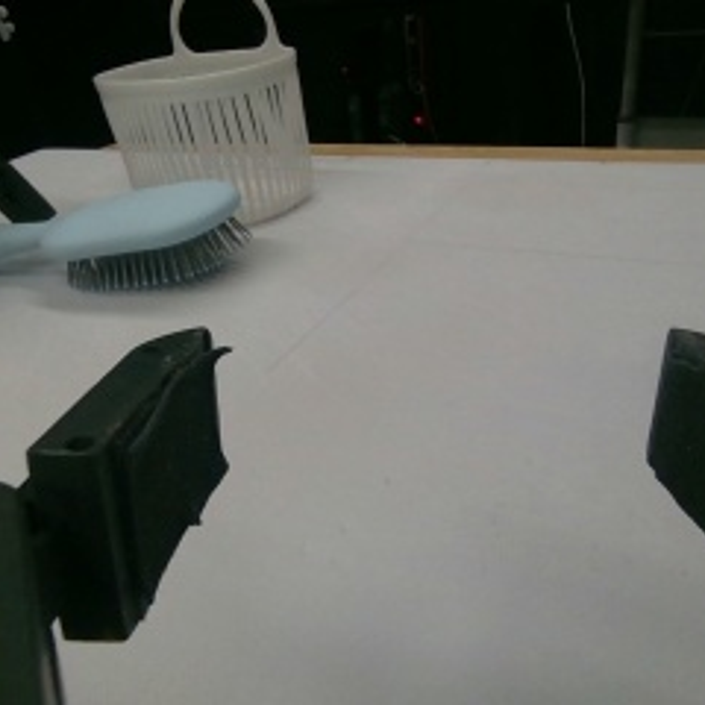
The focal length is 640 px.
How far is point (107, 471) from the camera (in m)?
0.066
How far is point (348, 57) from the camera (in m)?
1.886
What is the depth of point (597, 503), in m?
0.186
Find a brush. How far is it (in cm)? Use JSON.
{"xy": [148, 239], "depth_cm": 31.4}
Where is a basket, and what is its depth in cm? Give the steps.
Location: (201, 107)
Endpoints: (113, 126), (302, 99)
Apparent size = √((302 - 113)² + (126 - 99)²) = 191 px
Actual size ≈ 11.8 cm
Depth = focal length · actual size / apparent size = 640 · 11.8 / 191 = 39.5 cm
